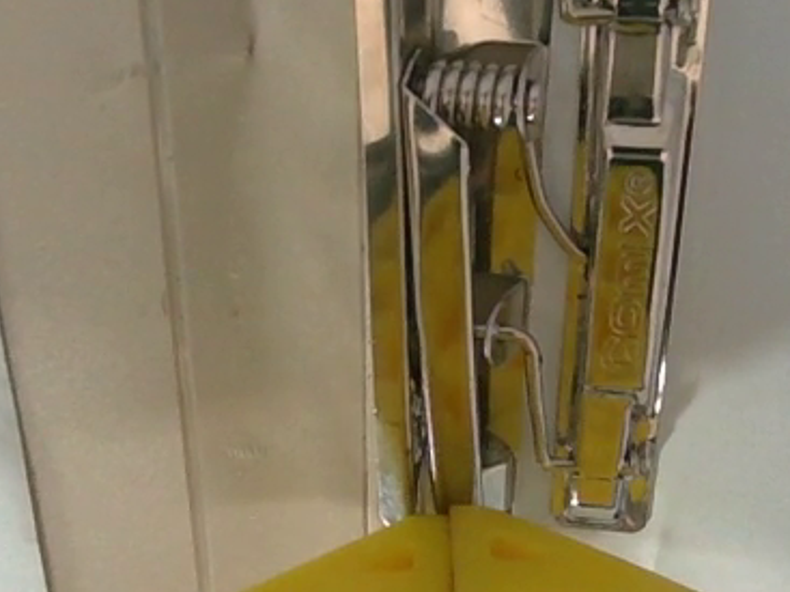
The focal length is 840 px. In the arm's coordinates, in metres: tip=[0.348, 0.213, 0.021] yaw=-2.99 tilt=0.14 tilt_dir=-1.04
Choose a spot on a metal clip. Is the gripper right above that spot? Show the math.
Metal clip: at (633, 214)
Where the gripper would land: (453, 528)
Error right in the image ≈ 0.018 m
Error up in the image ≈ 0.040 m
Image right, in the arm's axes = (cos(yaw), sin(yaw)) = (cos(-2.99), sin(-2.99)) = (-0.989, -0.151)
Image up, in the arm's axes = (-sin(yaw), cos(yaw)) = (0.151, -0.989)
Move = error right × image right + error up × image up = 0.018 × (-0.989, -0.151) + 0.040 × (0.151, -0.989) = (-0.012, -0.042) m
New position = tip + move = (0.348, 0.213) + (-0.012, -0.042) = (0.336, 0.171) m
Distance to move = √((-0.012)² + (-0.042)²) = 0.044 m
Lined up (within 0.02 m)? 0.044 ≥ 0.02, so no
